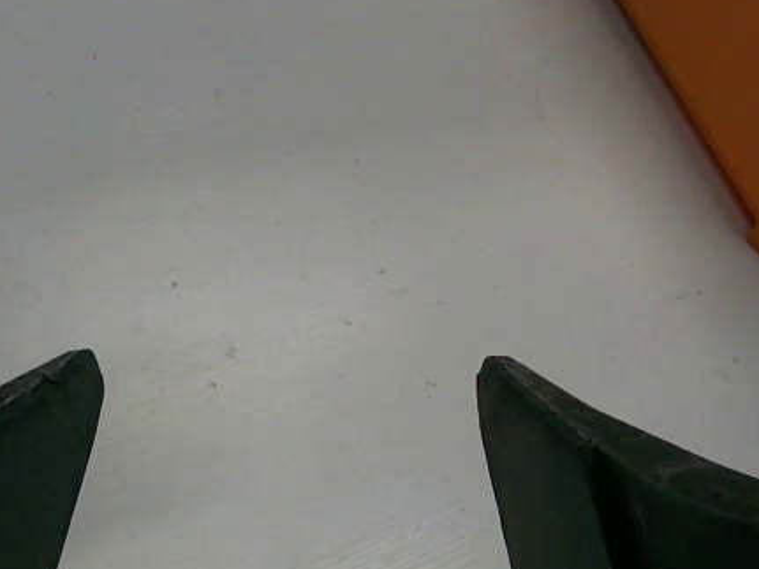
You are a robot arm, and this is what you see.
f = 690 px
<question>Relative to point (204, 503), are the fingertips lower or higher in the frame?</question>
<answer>Higher.</answer>
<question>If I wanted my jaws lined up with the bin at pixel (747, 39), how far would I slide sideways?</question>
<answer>Right: 26.9 centimeters.</answer>
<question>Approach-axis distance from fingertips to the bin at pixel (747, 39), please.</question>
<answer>30.2 centimeters.</answer>
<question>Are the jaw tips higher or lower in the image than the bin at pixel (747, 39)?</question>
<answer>Lower.</answer>
